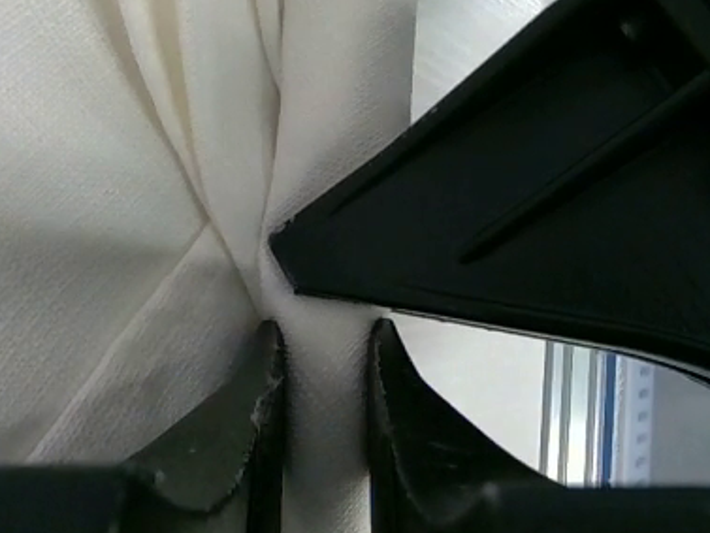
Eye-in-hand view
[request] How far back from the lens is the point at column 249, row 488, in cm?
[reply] Approximately 7.3 cm.
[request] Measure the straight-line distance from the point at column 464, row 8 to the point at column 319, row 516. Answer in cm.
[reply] Roughly 15.0 cm.
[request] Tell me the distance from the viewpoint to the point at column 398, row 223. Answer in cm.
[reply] The camera is 13.0 cm from the point at column 398, row 223.
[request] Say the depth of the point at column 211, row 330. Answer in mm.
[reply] That's 142 mm.
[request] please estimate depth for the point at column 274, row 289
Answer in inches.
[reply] Estimated at 5.8 in.
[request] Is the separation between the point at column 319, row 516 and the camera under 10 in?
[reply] Yes.
